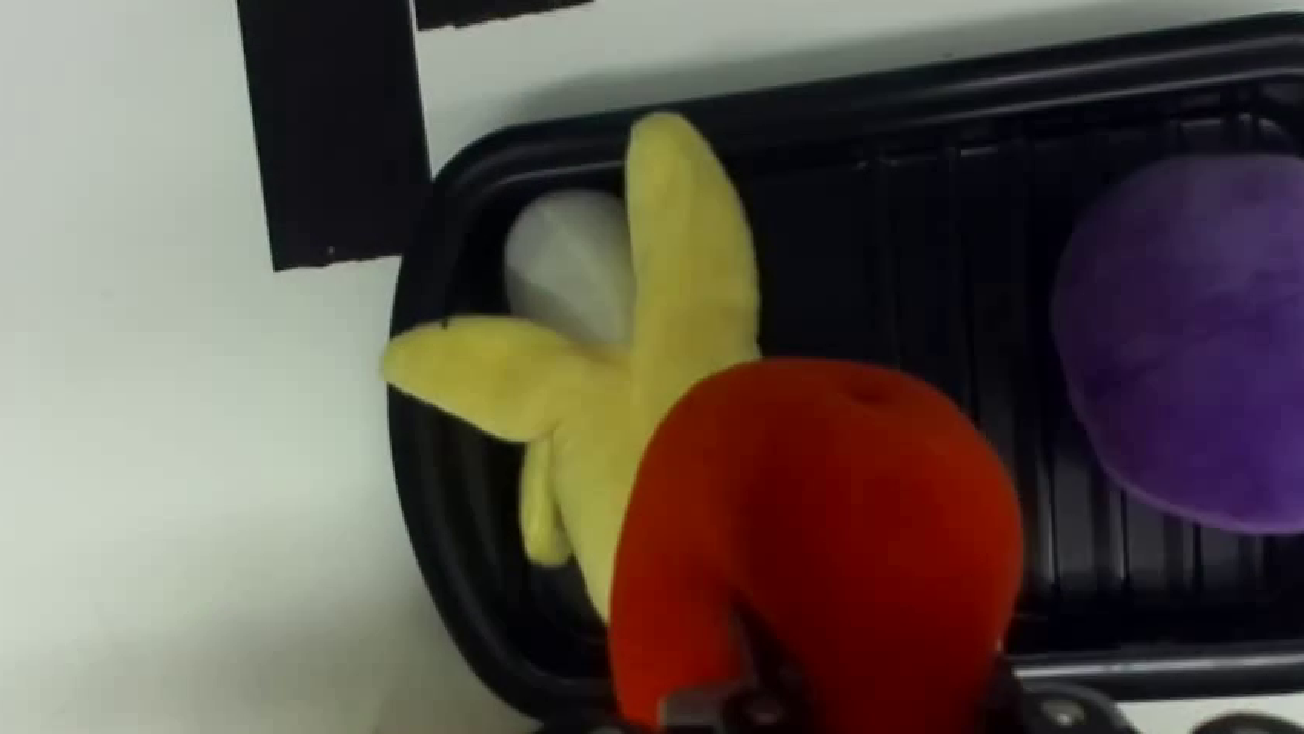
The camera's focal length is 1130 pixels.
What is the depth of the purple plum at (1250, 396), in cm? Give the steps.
Actual span ~ 7.3 cm
Endpoints: (1246, 153), (1253, 534)
Span in pixels = sqrt((1253 - 1246)**2 + (534 - 153)**2) = 381 px
Distance = focal length * actual span / span in pixels = 1130 * 7.3 / 381 = 21.7 cm
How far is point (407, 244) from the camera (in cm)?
31.3
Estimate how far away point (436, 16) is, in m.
0.303
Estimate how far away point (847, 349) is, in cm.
29.2
